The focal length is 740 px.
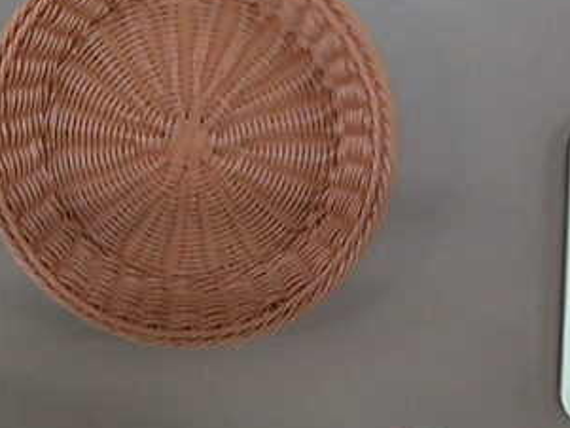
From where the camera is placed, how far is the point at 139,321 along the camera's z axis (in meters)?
0.542

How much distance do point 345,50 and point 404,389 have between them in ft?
0.943

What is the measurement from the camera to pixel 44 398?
23.71 inches

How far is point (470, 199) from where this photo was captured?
23.03 inches

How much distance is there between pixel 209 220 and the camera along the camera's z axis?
562 mm

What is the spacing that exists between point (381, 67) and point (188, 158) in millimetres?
157

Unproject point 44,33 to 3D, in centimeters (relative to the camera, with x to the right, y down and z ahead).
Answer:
(-16.7, -12.5, 49.8)

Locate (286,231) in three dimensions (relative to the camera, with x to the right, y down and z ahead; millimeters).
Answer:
(1, 14, 565)

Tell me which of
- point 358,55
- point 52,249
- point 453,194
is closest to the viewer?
point 358,55

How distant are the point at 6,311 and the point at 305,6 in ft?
1.103

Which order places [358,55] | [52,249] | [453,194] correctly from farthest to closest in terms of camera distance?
[453,194], [52,249], [358,55]

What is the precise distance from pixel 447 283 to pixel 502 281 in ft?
0.146

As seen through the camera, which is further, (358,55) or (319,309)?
(319,309)

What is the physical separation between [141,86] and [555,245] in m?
0.348

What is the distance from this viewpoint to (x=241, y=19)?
0.530 meters

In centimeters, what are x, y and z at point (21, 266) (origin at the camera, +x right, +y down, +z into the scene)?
(-19.1, 3.7, 52.1)

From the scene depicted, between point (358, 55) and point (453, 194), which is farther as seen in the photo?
point (453, 194)

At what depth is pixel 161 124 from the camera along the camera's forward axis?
21.41 inches

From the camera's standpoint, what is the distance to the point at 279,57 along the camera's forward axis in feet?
1.762

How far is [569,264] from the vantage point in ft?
1.967

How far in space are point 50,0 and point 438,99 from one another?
292 millimetres

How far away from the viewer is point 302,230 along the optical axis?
56.2cm
